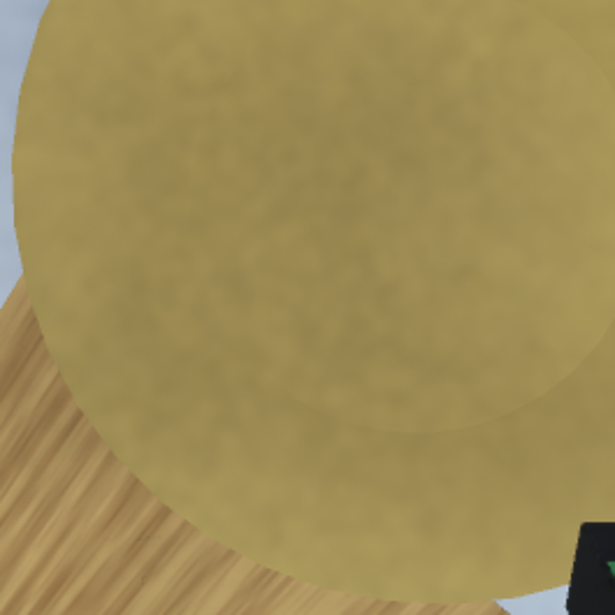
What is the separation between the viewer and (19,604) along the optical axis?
1.011ft

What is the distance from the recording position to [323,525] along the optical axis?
256mm

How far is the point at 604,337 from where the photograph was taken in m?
0.24

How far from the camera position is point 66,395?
28.1 centimetres

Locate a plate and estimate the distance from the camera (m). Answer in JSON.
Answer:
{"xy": [444, 168], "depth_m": 0.234}

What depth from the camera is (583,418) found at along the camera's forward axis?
0.24m

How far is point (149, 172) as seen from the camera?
0.812ft

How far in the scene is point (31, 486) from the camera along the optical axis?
294mm

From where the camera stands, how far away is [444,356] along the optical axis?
247 millimetres
